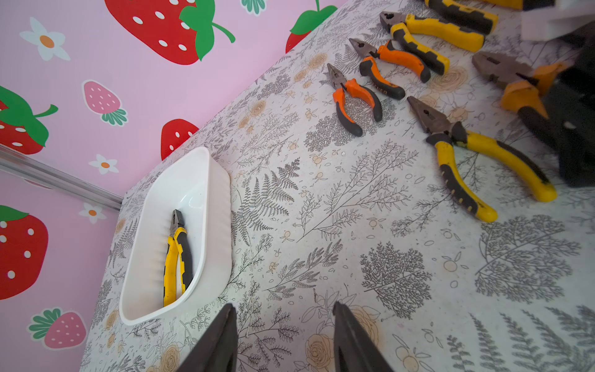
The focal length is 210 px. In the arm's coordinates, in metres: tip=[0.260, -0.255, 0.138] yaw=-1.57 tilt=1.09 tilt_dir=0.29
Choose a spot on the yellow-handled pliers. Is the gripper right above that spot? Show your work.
Yellow-handled pliers: at (447, 133)
Going straight down, the gripper lands at: (357, 319)
Gap right in the picture: about 0.119 m
Gap up in the picture: about 0.151 m
Picture right, in the arm's axes = (cos(yaw), sin(yaw)) = (cos(-1.57), sin(-1.57)) = (0.001, -1.000)
Picture up, in the arm's axes = (-sin(yaw), cos(yaw)) = (1.000, 0.001)
Move = gap right * picture right + gap up * picture up = 0.119 * (0.001, -1.000) + 0.151 * (1.000, 0.001) = (0.151, -0.119) m
Goal = tip + move = (0.260, -0.255) + (0.151, -0.119) = (0.411, -0.374) m
Length of the move = sqrt(0.151^2 + (-0.119)^2) = 0.192 m
Lined up (within 0.02 m)? 0.192 >= 0.02, so no
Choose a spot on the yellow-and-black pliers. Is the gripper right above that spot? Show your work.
Yellow-and-black pliers: at (178, 247)
Going straight down, the gripper lands at: (357, 319)
Gap right in the picture: about -0.266 m
Gap up in the picture: about 0.100 m
Picture right, in the arm's axes = (cos(yaw), sin(yaw)) = (cos(-1.57), sin(-1.57)) = (0.001, -1.000)
Picture up, in the arm's axes = (-sin(yaw), cos(yaw)) = (1.000, 0.001)
Move = gap right * picture right + gap up * picture up = -0.266 * (0.001, -1.000) + 0.100 * (1.000, 0.001) = (0.100, 0.266) m
Goal = tip + move = (0.260, -0.255) + (0.100, 0.266) = (0.360, 0.011) m
Length of the move = sqrt(0.100^2 + 0.266^2) = 0.284 m
Lined up (within 0.02 m)? 0.284 >= 0.02, so no
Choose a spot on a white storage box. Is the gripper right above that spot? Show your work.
White storage box: at (191, 188)
Going straight down, the gripper lands at: (357, 319)
Gap right in the picture: about -0.287 m
Gap up in the picture: about 0.216 m
Picture right, in the arm's axes = (cos(yaw), sin(yaw)) = (cos(-1.57), sin(-1.57)) = (0.001, -1.000)
Picture up, in the arm's axes = (-sin(yaw), cos(yaw)) = (1.000, 0.001)
Move = gap right * picture right + gap up * picture up = -0.287 * (0.001, -1.000) + 0.216 * (1.000, 0.001) = (0.216, 0.287) m
Goal = tip + move = (0.260, -0.255) + (0.216, 0.287) = (0.476, 0.032) m
Length of the move = sqrt(0.216^2 + 0.287^2) = 0.359 m
Lined up (within 0.02 m)? 0.359 >= 0.02, so no
